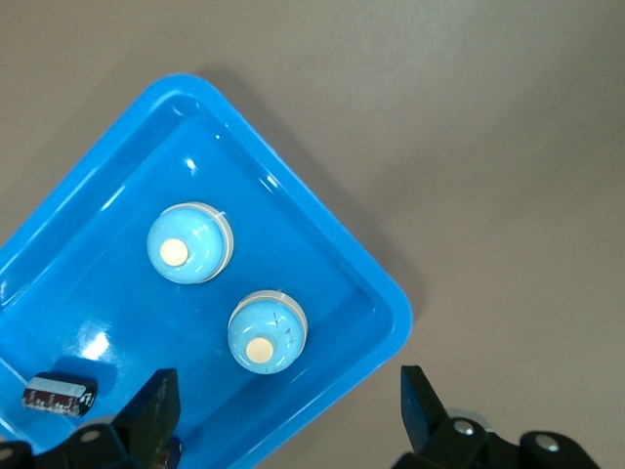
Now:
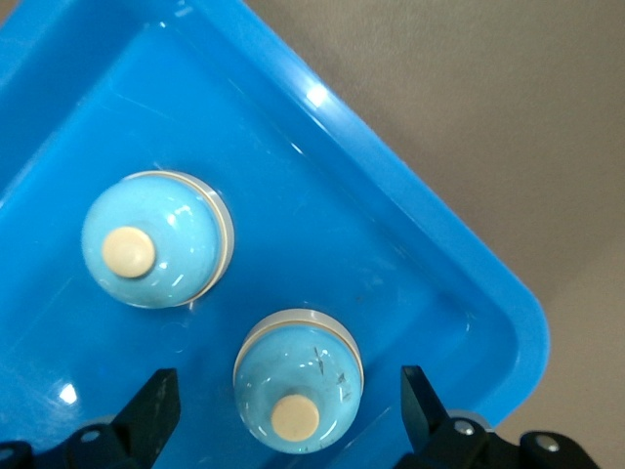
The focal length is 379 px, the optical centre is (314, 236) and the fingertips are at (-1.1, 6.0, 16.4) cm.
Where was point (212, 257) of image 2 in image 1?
[219, 255]
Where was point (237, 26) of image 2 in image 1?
[236, 129]
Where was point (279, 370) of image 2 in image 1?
[253, 323]
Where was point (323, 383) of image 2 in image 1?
[277, 332]
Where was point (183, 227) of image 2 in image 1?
[203, 238]
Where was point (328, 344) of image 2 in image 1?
[282, 311]
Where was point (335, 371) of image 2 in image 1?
[284, 327]
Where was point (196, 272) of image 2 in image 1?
[209, 264]
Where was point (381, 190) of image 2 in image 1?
[316, 226]
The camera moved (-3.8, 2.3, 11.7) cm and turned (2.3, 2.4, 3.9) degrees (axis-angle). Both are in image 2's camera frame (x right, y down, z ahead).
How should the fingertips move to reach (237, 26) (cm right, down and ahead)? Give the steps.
In image 1: (236, 129)
Lens distortion: small
Corrected for the turn = (236, 129) rotated by (-2.3, -2.4, -3.9) degrees = (214, 150)
Parallax in y = 150 − 26 = 124 px
Pixels from centre = 150 − 236 = -86 px
Depth = (focal length × move down − pixels from centre × move ahead) / parallax = (379 × 2.3 − (-86) × 11.7) / 124 = (871.7 − (-1006.2)) / 124 = 1877.9 / 124 = 15.1 cm
Right of the camera = (x − centre x) × depth / focal length = (237 − 314) × 15.1 / 379 = -3.1 cm
Down from the camera = (y − centre y) × depth / focal length = (26 − 236) × 15.1 / 379 = -8.4 cm
Offset = (right, down, depth) − fingertips = (-3.1, -8.4, 15.1) − (-1.1, 6.0, 16.4) = (-2.0, -14.4, -1.3) cm
Between the fingers? no
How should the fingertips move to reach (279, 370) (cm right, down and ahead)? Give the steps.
In image 1: (253, 323)
Lens distortion: small
Corrected for the turn = (253, 323) rotated by (-2.3, -2.4, -3.9) degrees = (243, 344)
Parallax in x = 243 − 279 = -36 px
Pixels from centre = 243 − 314 = -71 px
Depth = (focal length × move right − pixels from centre × move ahead) / parallax = (379 × (-3.8) − (-71) × 11.7) / (-36) = (-1440.2 − (-830.7)) / (-36) = -609.5 / (-36) = 16.9 cm
Right of the camera = (x − centre x) × depth / focal length = (279 − 314) × 16.9 / 379 = -1.6 cm
Down from the camera = (y − centre y) × depth / focal length = (370 − 236) × 16.9 / 379 = 6.0 cm
Offset = (right, down, depth) − fingertips = (-1.6, 6.0, 16.9) − (-1.1, 6.0, 16.4) = (-0.5, 0.0, 0.5) cm
Between the fingers? maybe
